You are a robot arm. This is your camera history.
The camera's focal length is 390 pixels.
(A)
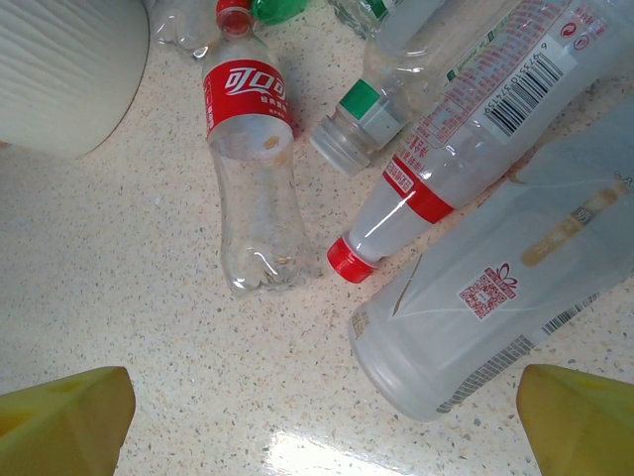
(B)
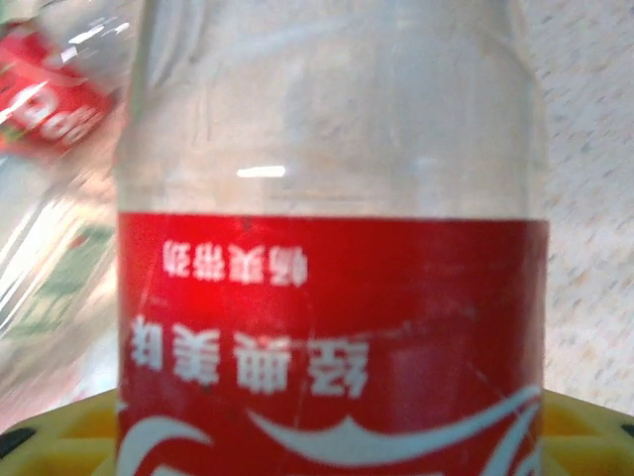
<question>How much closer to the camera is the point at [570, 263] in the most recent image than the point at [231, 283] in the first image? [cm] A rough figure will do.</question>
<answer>7</answer>
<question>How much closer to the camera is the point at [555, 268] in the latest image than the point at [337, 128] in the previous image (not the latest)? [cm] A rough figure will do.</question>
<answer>6</answer>
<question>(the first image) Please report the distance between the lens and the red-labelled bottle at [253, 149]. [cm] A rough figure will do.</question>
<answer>26</answer>
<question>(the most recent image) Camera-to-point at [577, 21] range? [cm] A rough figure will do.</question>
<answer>19</answer>
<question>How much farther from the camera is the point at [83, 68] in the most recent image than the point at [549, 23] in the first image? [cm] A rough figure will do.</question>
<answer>4</answer>
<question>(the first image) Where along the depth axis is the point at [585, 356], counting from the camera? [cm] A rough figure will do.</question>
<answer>19</answer>
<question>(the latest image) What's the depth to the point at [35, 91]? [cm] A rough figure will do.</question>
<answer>19</answer>
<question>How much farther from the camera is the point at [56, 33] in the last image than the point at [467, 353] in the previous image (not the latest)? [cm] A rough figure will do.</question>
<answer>3</answer>
